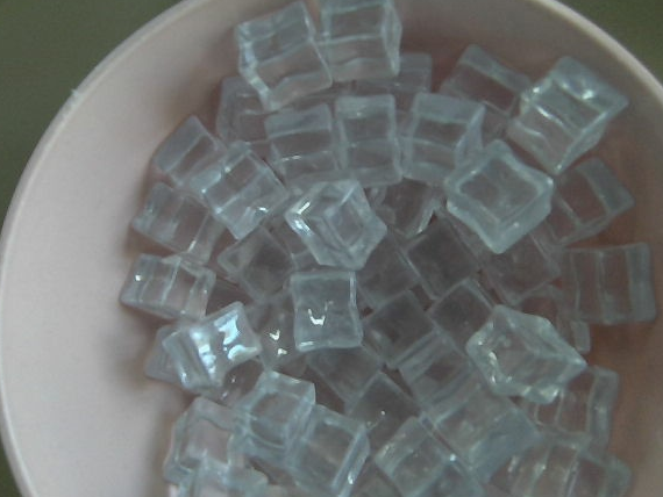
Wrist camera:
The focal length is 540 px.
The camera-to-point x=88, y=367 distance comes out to 17.6cm.
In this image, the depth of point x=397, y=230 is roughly 17.6cm.
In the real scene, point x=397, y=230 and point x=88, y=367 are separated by 11.1cm, point to point.
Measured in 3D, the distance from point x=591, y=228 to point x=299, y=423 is 11.2cm.
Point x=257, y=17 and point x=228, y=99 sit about 2.9cm from each other.
